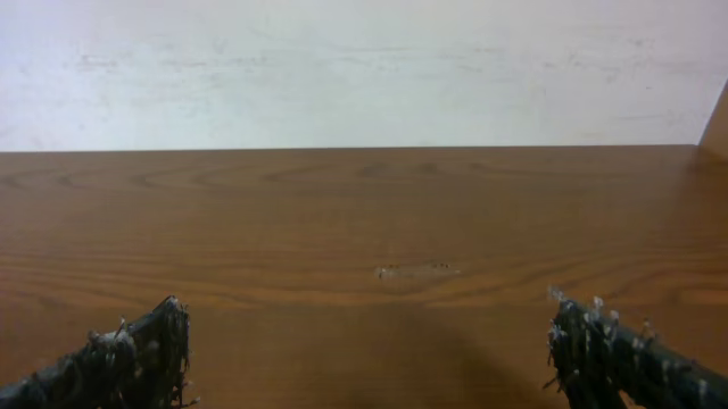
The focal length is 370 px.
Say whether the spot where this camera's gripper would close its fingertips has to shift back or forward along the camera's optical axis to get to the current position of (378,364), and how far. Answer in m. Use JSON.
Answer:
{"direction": "forward", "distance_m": 0.178}

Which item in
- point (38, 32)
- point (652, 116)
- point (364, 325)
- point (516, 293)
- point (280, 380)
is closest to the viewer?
point (280, 380)

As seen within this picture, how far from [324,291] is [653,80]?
23.58 inches

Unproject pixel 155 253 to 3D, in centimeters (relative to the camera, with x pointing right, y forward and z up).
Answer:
(-21.6, 38.6, -5.4)

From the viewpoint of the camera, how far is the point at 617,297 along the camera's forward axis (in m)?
0.327

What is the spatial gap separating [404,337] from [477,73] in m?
0.429

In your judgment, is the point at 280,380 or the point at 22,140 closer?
the point at 280,380

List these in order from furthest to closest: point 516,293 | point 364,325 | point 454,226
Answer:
1. point 454,226
2. point 516,293
3. point 364,325

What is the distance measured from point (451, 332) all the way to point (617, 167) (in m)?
0.428

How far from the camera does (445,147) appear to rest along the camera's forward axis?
618mm

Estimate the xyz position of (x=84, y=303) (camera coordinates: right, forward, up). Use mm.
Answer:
(-247, 327, -91)

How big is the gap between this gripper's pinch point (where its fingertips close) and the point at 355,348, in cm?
20.6

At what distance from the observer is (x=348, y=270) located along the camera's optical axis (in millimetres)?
362

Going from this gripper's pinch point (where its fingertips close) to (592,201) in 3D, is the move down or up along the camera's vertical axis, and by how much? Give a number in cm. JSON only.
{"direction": "up", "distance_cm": 3.6}

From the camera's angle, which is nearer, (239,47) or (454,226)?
(454,226)

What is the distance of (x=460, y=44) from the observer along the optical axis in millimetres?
540

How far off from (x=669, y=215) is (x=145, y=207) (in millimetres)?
646

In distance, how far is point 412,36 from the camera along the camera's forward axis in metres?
0.534

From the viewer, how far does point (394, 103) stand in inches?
22.95

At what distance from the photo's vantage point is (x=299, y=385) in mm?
259

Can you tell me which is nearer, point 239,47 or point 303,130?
point 239,47

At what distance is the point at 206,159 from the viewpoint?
588 mm

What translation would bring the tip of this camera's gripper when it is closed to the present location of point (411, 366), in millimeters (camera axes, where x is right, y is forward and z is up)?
(38, 177, -86)

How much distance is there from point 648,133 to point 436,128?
355 millimetres

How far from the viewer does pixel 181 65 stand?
555mm

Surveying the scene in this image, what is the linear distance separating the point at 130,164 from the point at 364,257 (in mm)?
435

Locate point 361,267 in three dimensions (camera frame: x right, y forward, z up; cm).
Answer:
(0.1, 36.5, -6.4)
